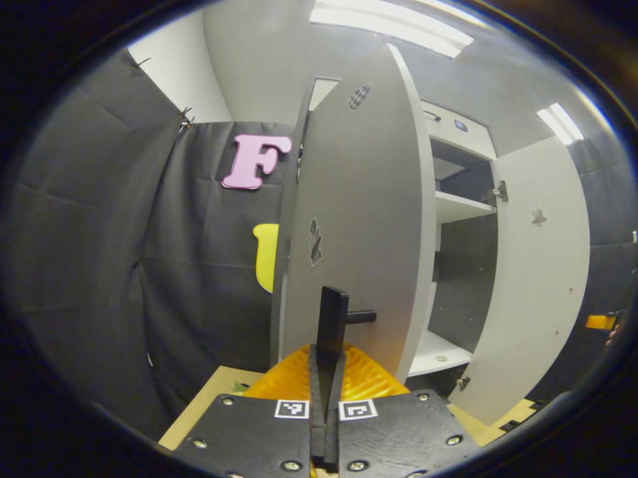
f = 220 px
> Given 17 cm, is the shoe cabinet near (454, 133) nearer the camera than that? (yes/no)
no
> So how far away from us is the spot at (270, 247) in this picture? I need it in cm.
86.2 cm.
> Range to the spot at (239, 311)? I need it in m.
Its depth is about 0.809 m.
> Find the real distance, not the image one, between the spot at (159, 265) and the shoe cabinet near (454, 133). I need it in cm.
approx 116.5 cm
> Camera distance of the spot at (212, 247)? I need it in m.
The camera is 0.825 m from the spot at (212, 247).
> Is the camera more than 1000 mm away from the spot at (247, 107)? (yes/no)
yes
